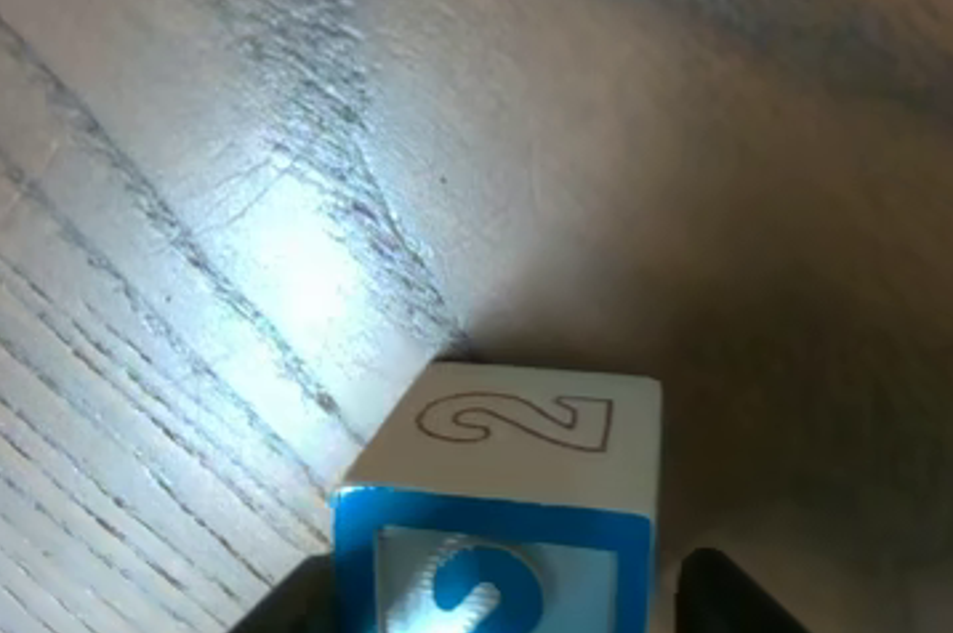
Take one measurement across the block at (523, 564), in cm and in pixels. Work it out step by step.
Actual span ≈ 2.9 cm
Opposite edges: (337, 551), (651, 574)
Span in the image = √((651 − 337)² + (574 − 551)²) = 315 px
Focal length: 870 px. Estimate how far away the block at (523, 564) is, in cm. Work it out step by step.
Distance = focal length × actual span / span in the image = 870 × 2.9 / 315 = 8.0 cm
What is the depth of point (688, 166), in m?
0.093
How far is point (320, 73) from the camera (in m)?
0.098
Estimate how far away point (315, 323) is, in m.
0.108
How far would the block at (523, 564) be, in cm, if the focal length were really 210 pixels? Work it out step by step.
Distance = focal length × actual span / span in the image = 210 × 2.9 / 315 = 1.9 cm
